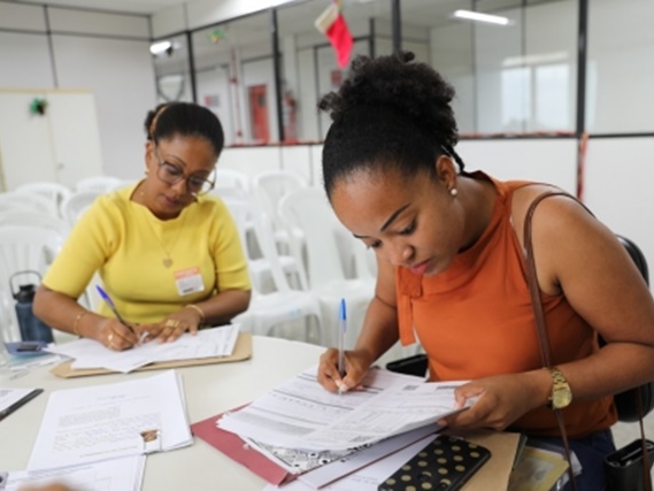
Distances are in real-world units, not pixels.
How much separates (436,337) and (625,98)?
625 centimetres

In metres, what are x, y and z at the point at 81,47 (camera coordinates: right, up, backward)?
(-3.14, 2.53, -7.10)

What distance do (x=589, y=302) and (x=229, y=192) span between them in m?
3.02

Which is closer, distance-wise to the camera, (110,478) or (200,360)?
(110,478)

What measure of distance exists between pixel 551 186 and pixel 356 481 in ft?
2.12

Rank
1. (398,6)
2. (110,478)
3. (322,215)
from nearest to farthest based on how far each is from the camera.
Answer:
1. (110,478)
2. (322,215)
3. (398,6)

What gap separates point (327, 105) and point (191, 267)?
887 millimetres

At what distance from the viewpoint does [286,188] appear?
16.3 feet

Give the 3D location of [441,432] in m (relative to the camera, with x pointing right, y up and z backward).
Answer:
(0.20, -0.32, -0.93)

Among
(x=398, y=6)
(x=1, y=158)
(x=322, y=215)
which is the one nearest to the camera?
(x=322, y=215)

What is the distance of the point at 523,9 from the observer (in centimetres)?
690

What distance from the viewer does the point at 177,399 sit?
1139 mm

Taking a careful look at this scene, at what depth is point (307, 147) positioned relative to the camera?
18.5 ft

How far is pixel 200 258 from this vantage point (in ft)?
5.84

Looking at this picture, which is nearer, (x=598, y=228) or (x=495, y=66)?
(x=598, y=228)

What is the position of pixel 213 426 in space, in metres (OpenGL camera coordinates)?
(-0.21, -0.33, -1.02)

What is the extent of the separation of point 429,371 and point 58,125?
6.49 metres

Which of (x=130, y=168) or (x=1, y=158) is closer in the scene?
(x=1, y=158)

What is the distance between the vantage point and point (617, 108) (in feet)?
20.6

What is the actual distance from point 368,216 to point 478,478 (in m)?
0.44

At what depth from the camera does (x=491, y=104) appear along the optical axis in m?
7.75

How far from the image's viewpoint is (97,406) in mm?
1124

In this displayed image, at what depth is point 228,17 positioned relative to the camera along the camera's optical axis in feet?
20.9
